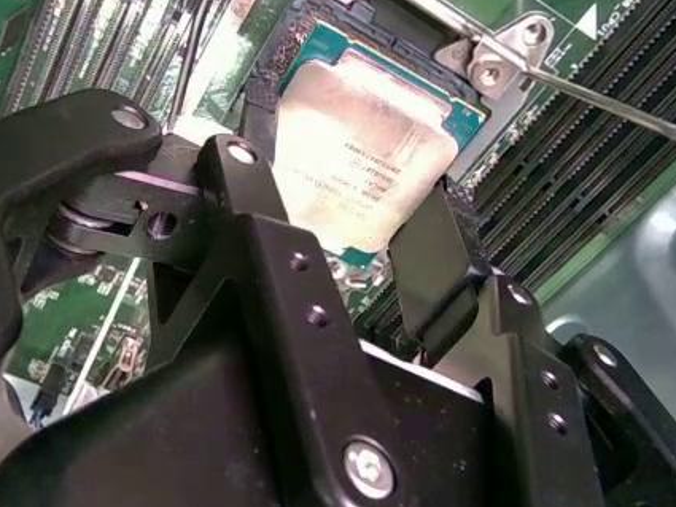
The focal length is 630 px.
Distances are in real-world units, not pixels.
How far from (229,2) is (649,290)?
133mm

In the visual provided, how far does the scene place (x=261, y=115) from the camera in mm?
129

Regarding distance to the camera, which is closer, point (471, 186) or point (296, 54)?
point (296, 54)

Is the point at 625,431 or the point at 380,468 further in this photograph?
the point at 625,431

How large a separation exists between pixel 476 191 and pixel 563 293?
0.048 metres

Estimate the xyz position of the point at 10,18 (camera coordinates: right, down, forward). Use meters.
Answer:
(-0.069, -0.049, 0.124)

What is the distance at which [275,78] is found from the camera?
0.145 metres

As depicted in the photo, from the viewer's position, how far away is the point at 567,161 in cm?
16.9

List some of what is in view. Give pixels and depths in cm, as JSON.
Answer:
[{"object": "cpu", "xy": [372, 140], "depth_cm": 14.2}]

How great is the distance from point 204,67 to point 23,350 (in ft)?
0.416

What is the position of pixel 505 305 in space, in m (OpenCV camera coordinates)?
(0.030, 0.009, 0.115)

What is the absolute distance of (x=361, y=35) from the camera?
144mm

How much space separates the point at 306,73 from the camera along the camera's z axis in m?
0.135

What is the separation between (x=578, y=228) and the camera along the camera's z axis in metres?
0.183

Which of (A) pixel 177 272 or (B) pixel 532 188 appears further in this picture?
(B) pixel 532 188

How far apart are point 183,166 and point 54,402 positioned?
147 mm

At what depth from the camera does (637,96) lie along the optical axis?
156 mm

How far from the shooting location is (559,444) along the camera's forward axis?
0.277 ft
